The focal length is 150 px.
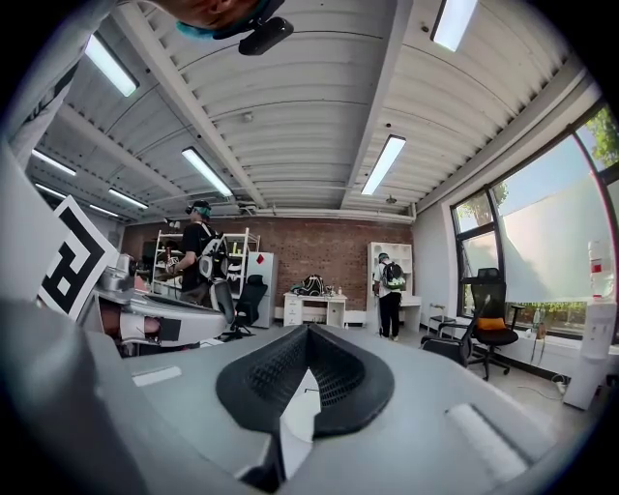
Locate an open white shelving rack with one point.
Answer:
(158, 259)

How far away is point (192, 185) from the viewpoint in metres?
2.540

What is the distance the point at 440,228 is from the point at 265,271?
353.3 cm

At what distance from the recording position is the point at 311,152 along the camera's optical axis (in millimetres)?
1866

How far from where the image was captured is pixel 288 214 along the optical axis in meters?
3.243

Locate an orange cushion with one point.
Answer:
[491, 323]

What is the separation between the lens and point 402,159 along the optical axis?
1754 millimetres

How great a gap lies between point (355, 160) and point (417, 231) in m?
2.448

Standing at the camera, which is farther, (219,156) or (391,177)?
(391,177)

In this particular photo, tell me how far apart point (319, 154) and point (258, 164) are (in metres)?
1.014

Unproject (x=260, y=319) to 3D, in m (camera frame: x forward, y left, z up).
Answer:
(2.569, 0.944, -1.298)

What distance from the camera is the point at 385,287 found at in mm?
2175

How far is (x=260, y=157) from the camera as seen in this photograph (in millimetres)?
1955

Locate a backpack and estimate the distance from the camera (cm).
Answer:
[389,286], 208.8 cm

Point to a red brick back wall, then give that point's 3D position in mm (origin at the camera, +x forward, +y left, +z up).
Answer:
[318, 253], at (3314, -195, -50)

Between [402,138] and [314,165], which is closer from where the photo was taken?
[402,138]

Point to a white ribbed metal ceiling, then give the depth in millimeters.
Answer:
(290,116), 1303 millimeters

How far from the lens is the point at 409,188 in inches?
95.59

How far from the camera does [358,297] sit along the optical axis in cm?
309.1

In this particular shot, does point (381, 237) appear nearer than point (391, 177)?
No

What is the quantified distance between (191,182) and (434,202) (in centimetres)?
516.7

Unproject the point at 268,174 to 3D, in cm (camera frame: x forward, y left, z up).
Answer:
(239.1, 74.9, 138.7)
